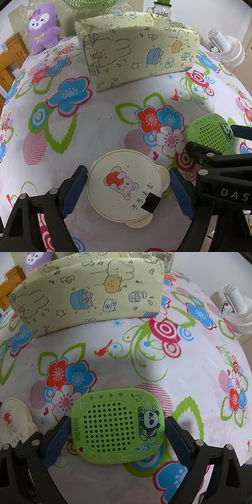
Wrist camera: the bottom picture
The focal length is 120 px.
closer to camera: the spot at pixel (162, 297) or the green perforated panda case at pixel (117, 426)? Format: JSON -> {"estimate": "green perforated panda case at pixel (117, 426)"}
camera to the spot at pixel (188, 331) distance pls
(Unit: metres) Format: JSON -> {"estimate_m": 0.173}
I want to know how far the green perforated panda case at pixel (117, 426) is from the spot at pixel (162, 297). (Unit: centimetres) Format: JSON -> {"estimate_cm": 25.9}
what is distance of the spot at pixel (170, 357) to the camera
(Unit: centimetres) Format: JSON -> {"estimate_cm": 15.1}
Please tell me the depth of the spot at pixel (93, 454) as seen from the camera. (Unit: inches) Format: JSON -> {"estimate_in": 3.6}
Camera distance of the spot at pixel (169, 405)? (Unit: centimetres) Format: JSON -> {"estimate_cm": 12.9}
